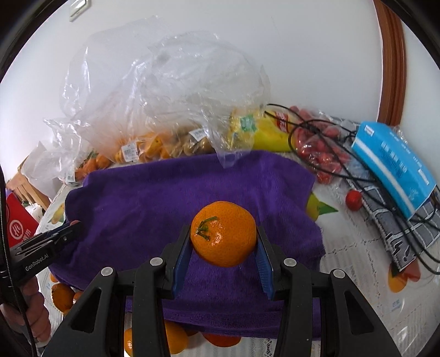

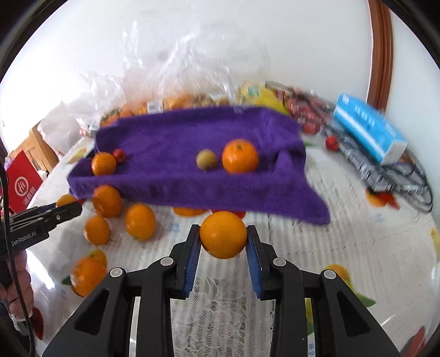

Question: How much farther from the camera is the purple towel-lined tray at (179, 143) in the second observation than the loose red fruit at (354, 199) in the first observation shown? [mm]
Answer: 107 mm

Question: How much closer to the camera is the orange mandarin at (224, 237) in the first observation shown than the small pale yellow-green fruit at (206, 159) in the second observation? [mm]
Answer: 118 mm

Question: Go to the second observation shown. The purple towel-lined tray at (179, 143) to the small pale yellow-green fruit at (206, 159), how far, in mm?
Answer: 95 mm

